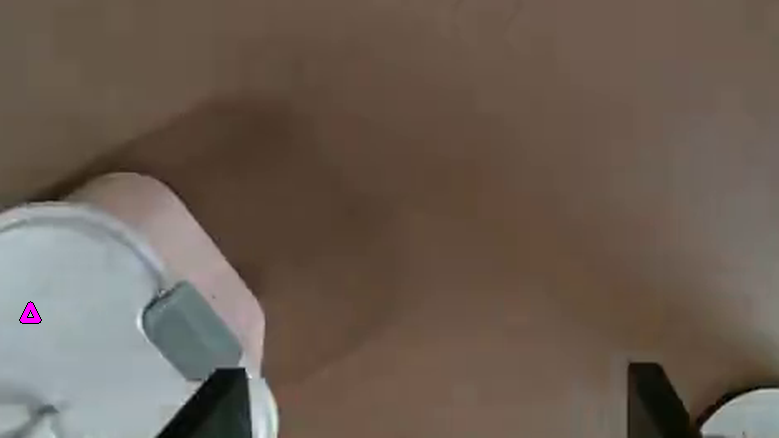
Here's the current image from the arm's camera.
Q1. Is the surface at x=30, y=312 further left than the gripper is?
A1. Yes

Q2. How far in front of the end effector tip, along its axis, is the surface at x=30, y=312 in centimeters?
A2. 20.5

